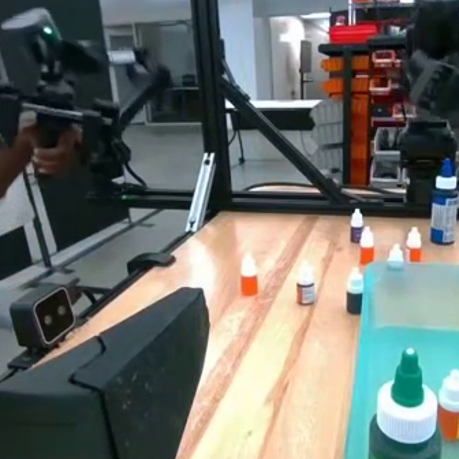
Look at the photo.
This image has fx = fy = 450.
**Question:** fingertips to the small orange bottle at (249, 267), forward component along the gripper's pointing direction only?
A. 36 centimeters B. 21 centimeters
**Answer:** A. 36 centimeters

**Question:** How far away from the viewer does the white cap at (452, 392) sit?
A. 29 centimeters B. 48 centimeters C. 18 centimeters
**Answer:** A. 29 centimeters

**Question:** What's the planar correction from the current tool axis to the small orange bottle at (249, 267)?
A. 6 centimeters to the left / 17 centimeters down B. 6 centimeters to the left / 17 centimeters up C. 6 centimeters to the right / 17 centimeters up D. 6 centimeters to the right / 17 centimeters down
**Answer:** A. 6 centimeters to the left / 17 centimeters down

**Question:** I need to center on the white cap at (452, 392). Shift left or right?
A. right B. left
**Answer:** A. right

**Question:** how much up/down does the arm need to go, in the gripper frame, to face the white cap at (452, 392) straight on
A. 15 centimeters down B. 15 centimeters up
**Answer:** A. 15 centimeters down

